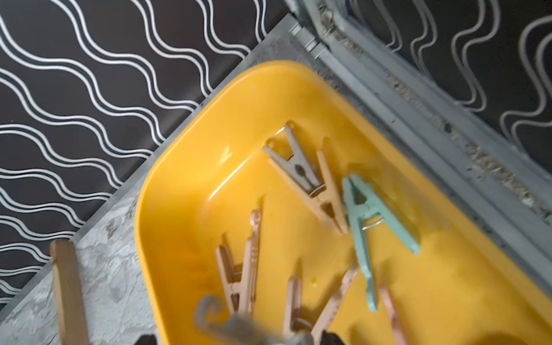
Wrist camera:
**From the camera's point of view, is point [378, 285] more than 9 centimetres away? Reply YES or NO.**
YES.

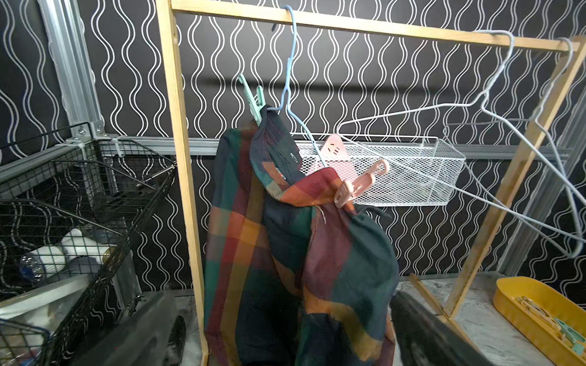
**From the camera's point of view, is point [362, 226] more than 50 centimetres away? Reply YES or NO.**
NO.

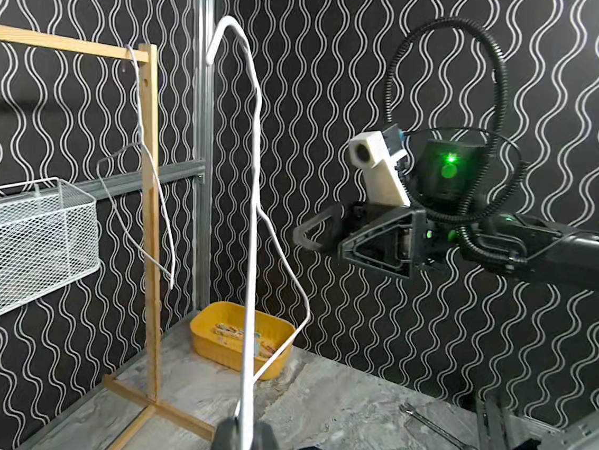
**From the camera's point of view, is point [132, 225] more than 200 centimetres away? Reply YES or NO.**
NO.

